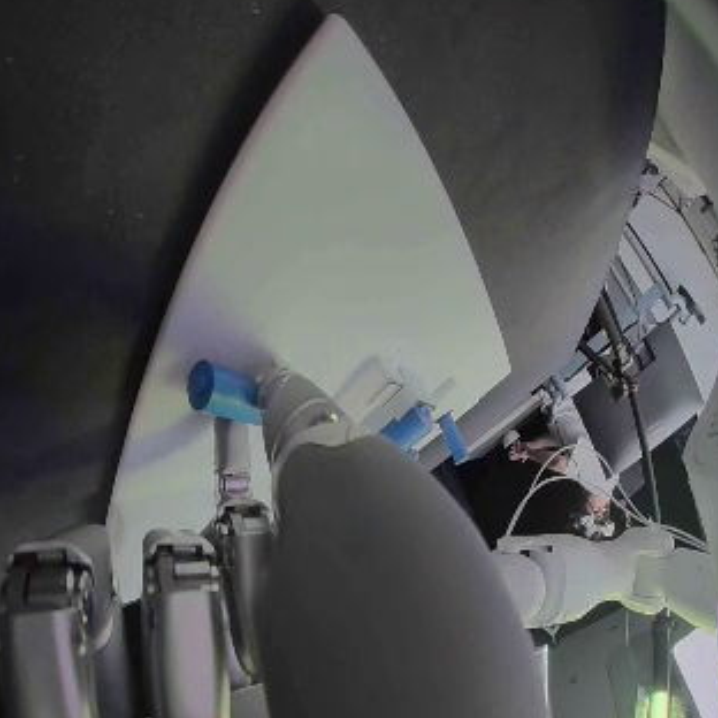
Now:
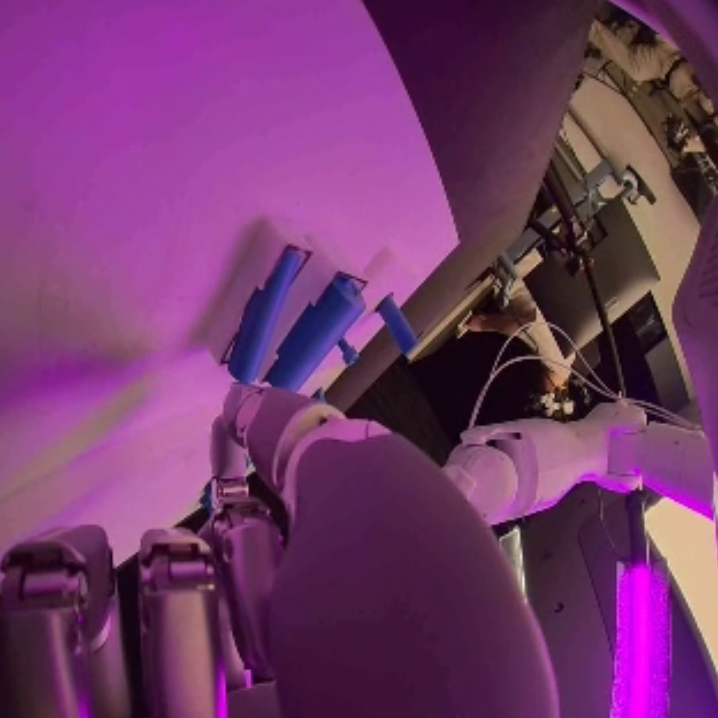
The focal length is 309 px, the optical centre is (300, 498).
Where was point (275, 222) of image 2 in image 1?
[381, 360]
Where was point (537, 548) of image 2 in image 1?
[564, 672]
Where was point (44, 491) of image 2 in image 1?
[168, 504]
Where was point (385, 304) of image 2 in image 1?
[444, 419]
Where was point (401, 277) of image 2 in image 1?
[461, 400]
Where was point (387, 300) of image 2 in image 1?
[446, 416]
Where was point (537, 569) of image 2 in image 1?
[562, 691]
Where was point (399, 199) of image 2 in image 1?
[466, 344]
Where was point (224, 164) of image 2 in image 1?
[362, 323]
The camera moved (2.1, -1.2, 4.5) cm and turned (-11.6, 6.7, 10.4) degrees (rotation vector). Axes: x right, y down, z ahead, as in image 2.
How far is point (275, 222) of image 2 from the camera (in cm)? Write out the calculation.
In image 1: (381, 360)
Lens distortion: too large to triangulate
Depth by eye ≈ 9.5 cm
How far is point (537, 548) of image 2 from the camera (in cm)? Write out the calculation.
In image 1: (564, 672)
Lens distortion: too large to triangulate
Depth by eye ≈ 232.9 cm
